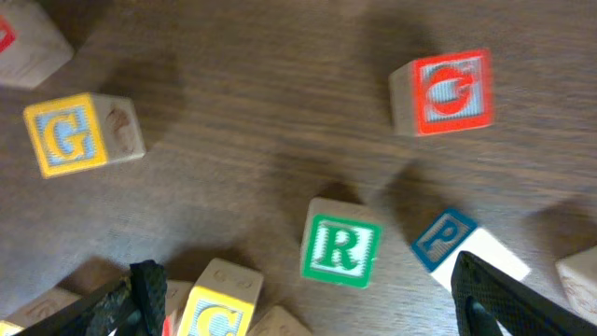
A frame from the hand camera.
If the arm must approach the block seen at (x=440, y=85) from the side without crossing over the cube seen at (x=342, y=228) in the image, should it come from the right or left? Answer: Right
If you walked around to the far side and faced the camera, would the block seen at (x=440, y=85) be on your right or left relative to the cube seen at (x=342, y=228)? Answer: Left
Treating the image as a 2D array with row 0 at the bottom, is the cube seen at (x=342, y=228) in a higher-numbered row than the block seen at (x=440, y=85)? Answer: No
